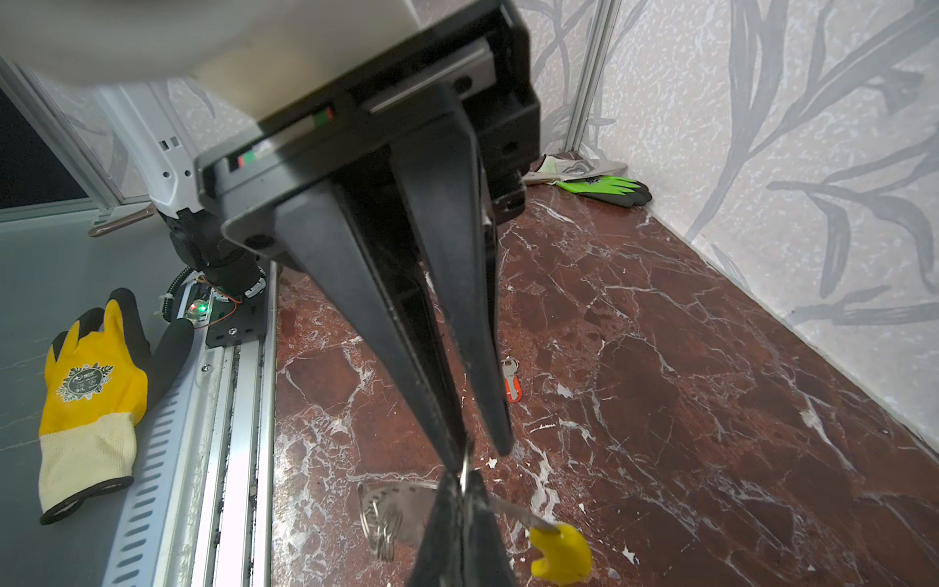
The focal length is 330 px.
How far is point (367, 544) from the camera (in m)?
0.30
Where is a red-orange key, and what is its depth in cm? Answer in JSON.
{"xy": [516, 398], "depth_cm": 40.0}
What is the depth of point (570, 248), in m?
0.59
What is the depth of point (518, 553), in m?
0.30
